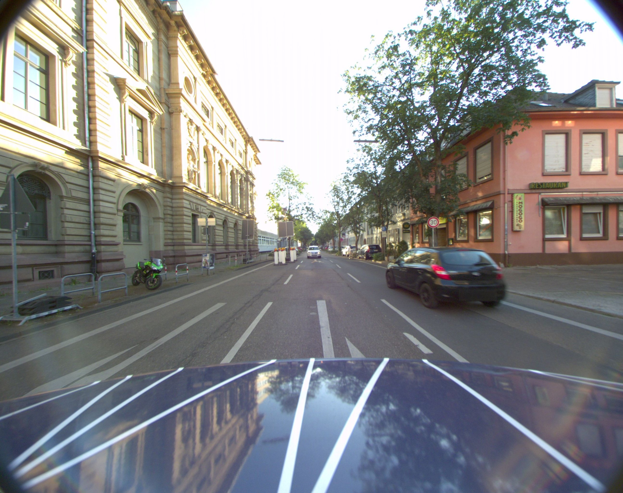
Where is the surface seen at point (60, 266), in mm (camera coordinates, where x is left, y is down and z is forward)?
(9886, 682, 8579)

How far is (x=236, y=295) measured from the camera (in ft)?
25.4

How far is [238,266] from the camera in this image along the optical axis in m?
18.3

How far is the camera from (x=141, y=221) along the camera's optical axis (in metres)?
13.2

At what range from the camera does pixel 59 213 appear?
345 inches

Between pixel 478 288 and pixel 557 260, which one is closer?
pixel 478 288

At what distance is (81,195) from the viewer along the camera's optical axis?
31.2ft

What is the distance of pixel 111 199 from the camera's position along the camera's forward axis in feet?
34.8

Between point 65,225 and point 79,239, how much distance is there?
0.73m

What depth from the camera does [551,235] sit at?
12229 mm

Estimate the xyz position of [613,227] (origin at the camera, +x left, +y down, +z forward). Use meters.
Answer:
(-16.56, -1.19, 12.04)

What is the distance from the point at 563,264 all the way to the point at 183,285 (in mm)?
19779

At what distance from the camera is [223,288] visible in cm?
928

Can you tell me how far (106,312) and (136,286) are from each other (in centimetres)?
300

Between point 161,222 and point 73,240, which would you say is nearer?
point 73,240

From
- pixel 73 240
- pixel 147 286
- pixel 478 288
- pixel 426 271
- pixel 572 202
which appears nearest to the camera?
pixel 478 288

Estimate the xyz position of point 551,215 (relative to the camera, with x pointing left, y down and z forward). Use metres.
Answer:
(-14.95, -2.07, 13.68)

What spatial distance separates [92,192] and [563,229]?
24043mm

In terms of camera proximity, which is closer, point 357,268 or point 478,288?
point 478,288

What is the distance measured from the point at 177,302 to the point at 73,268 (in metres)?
6.07

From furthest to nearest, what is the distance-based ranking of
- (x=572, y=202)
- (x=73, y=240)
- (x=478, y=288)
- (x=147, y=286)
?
(x=572, y=202)
(x=73, y=240)
(x=147, y=286)
(x=478, y=288)

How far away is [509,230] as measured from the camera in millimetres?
12062

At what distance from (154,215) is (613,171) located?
26.6 metres
